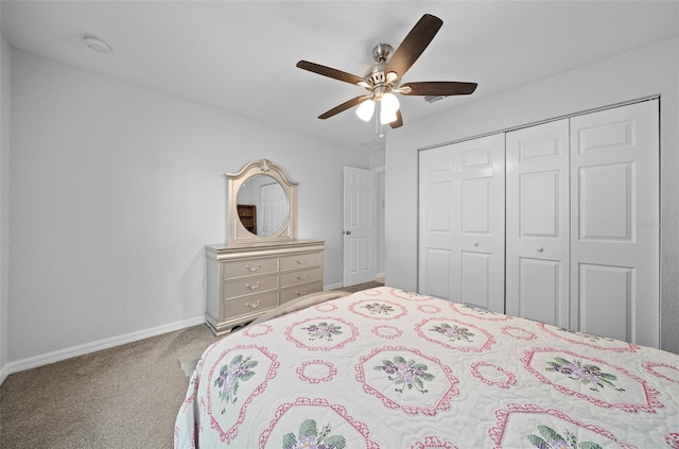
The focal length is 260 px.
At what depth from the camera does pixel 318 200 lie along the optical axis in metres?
3.92

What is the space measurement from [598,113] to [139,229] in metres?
4.06

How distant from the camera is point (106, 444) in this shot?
134 cm

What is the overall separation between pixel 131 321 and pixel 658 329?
421 centimetres

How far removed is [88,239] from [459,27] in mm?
3234

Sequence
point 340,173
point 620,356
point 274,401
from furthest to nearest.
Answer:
point 340,173 > point 620,356 > point 274,401

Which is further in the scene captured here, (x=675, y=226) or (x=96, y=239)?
(x=96, y=239)

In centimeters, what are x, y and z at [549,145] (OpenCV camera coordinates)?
(185, -69, 230)

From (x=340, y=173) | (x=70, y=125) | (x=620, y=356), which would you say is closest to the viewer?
(x=620, y=356)

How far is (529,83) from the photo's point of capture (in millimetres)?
2334

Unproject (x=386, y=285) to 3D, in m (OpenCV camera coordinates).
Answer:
(0.63, 0.81, 3.47)

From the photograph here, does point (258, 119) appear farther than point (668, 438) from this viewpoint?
Yes

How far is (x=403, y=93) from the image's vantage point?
1.72 meters

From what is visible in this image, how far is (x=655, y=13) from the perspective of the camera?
1.55 m

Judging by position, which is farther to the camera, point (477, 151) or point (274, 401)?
point (477, 151)

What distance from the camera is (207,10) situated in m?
1.54

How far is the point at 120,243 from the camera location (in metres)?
2.33

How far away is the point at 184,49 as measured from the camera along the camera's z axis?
6.20ft

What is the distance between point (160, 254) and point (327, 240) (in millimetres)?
2154

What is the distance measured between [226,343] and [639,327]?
2.82m

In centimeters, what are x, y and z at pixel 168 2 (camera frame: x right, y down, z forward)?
(-99, -128, 150)

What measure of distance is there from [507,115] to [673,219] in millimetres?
1402

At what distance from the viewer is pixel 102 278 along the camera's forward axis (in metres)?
2.25
